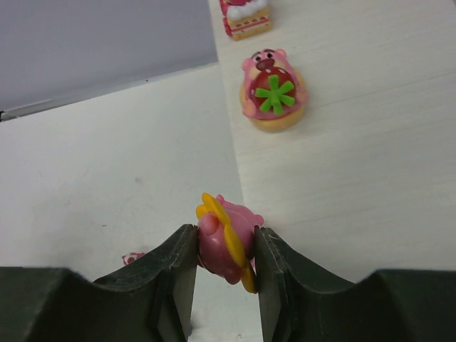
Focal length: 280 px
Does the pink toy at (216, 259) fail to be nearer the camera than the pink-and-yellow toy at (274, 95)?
no
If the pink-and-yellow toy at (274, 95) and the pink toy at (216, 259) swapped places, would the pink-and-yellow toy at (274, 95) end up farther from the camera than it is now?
no
